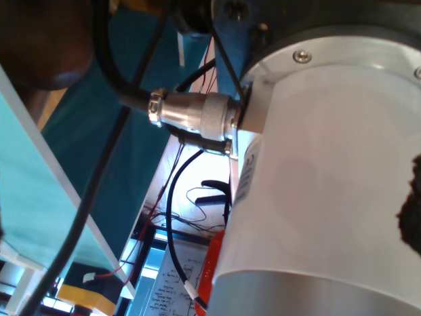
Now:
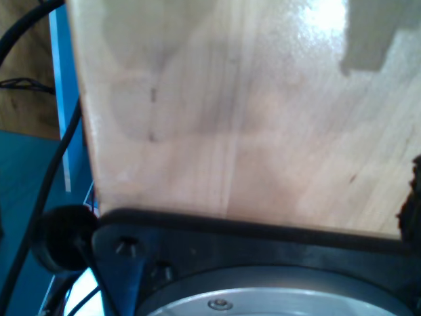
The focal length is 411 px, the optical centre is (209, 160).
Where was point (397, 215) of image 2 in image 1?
out of view
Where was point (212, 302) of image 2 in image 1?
[296, 54]
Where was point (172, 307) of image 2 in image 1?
[266, 60]
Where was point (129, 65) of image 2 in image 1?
out of view
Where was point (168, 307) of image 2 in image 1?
[263, 61]
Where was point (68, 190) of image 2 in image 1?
[184, 64]
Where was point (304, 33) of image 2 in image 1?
out of view
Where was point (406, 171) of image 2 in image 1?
out of view
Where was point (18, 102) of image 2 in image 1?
out of view
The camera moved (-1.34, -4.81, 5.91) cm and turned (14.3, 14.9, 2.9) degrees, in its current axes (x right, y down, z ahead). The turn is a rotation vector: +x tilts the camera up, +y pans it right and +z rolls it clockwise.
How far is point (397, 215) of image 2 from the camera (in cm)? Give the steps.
In image 1: out of view, so can't triangulate
Estimated depth ≈ 13.0 cm
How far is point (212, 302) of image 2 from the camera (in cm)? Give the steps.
In image 1: (296, 54)
Lens distortion: small
Without the rotation = (296, 54) rotated by (-14.3, -14.9, -2.9) degrees = (184, 159)
Parallax in y = 159 − 302 = -143 px
Pixels from centre = 159 − 160 = -1 px
Depth = (focal length × move down − pixels from centre × move ahead) / parallax = (411 × (-4.81) − (-1) × 5.91) / (-143) = (-1976.91 − (-5.91)) / (-143) = -1971 / (-143) = 13.8 cm
